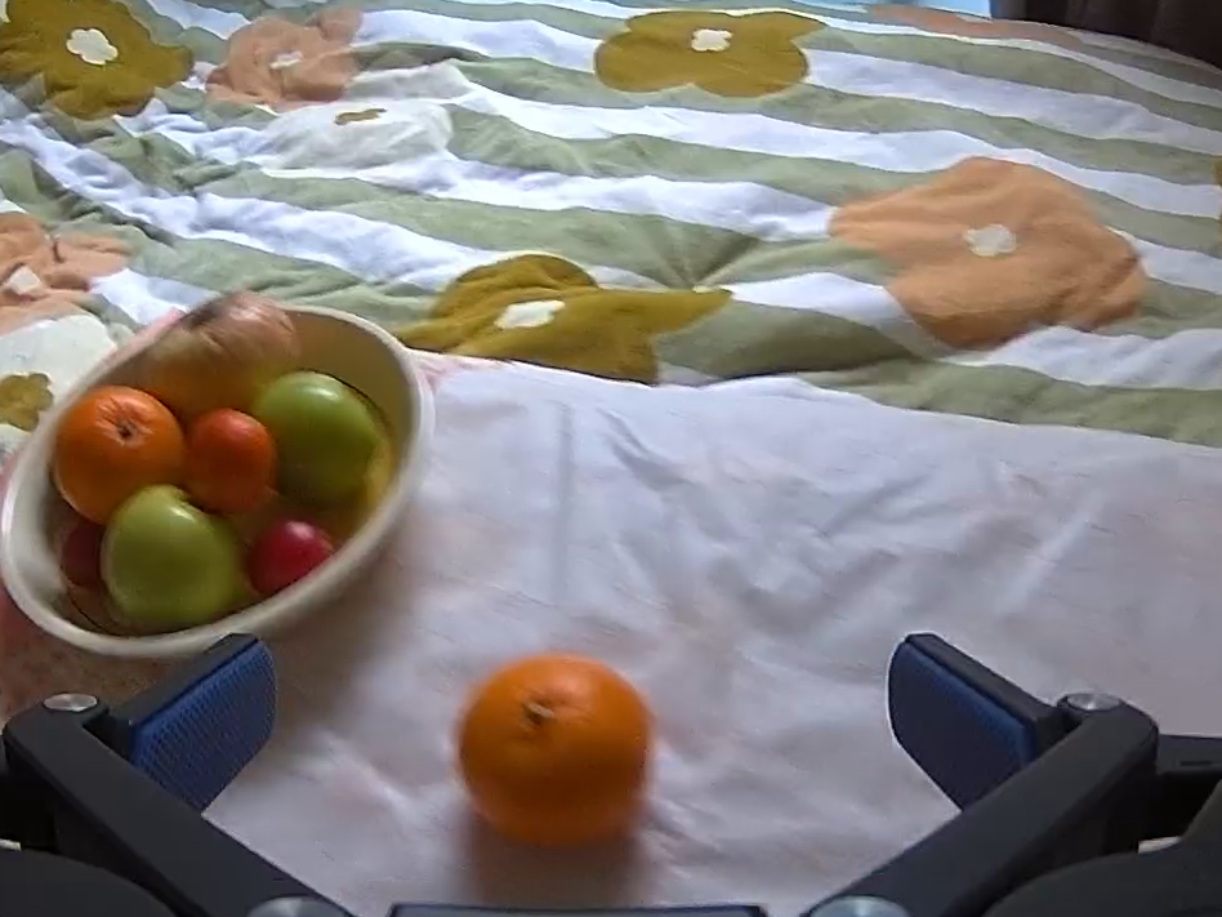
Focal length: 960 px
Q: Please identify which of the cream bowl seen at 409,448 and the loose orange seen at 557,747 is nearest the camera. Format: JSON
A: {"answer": "loose orange"}
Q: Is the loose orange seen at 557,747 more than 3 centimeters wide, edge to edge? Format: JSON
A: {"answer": true}
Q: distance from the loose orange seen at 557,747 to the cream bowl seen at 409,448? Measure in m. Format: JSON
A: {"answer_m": 0.155}
